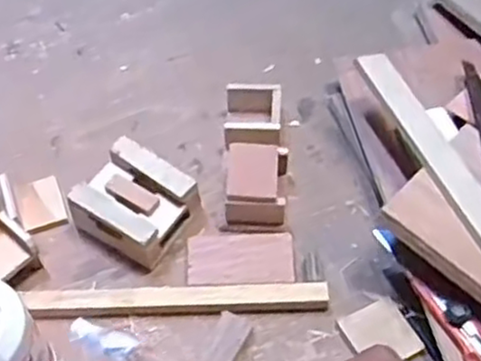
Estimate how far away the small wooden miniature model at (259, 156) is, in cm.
73.7
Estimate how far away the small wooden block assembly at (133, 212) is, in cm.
71.3
